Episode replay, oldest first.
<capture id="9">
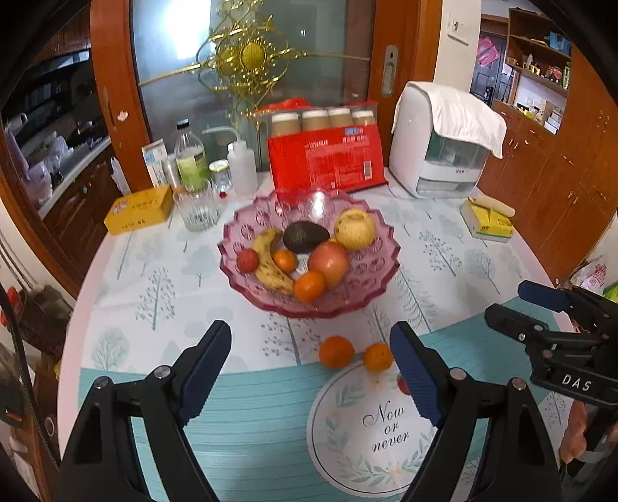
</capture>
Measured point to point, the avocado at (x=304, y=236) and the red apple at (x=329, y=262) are 2.9 inches apart.
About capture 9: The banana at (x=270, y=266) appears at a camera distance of 13.4 inches.
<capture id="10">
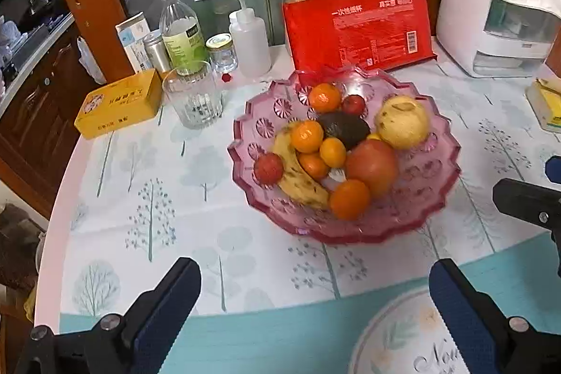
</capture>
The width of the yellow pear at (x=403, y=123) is 2.6 inches.
